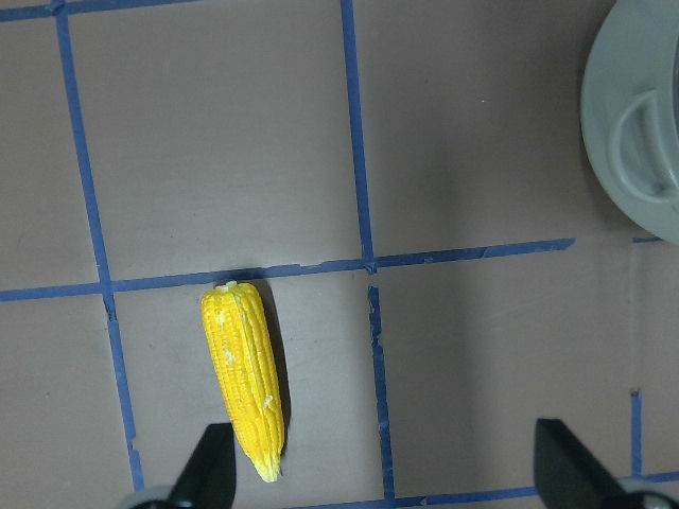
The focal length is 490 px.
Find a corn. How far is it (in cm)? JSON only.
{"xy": [234, 322], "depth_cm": 40.4}
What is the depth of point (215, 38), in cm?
41.4
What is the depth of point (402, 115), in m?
0.42
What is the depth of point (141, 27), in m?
0.41
